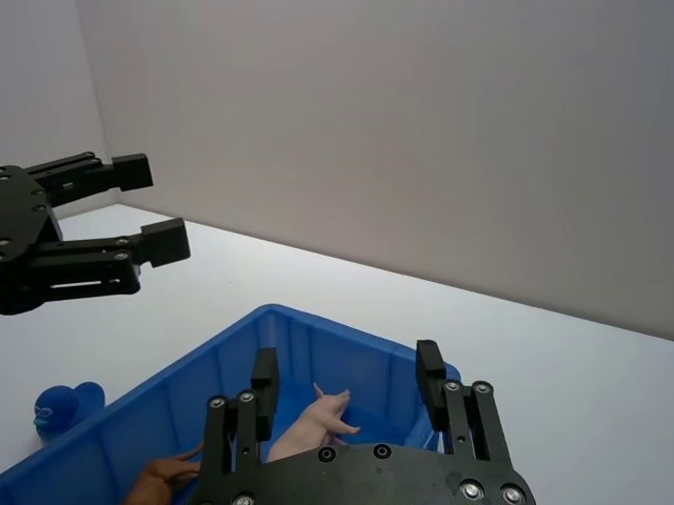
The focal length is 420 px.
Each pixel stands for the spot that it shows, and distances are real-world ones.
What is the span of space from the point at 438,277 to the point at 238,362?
305 mm

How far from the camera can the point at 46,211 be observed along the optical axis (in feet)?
0.61

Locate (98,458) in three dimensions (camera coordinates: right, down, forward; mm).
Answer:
(-141, 123, 245)

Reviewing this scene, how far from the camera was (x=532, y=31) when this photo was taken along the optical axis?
0.40m

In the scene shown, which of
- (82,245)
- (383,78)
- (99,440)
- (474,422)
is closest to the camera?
(474,422)

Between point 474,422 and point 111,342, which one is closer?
point 474,422

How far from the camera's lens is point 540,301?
488 mm

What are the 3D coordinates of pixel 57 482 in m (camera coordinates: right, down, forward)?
(-0.153, 0.127, 0.226)

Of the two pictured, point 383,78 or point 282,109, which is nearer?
point 383,78

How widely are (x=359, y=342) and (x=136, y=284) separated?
18.3cm

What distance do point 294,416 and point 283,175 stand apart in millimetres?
374

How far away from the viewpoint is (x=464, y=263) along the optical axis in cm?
52.2

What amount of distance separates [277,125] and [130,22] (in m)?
0.31

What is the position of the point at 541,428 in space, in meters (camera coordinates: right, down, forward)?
(0.166, 0.142, 0.331)

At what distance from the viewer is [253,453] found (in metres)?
0.12

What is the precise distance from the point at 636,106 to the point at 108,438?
19.51 inches

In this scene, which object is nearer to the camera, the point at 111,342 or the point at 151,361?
the point at 151,361

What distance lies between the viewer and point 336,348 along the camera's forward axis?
333mm

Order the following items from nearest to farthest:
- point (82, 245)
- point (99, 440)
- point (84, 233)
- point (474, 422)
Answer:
point (474, 422) → point (82, 245) → point (99, 440) → point (84, 233)

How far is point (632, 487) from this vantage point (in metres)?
0.28

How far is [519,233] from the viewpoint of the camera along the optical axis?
0.47m

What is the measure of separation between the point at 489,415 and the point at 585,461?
0.807ft

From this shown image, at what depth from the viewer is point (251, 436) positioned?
0.12 m
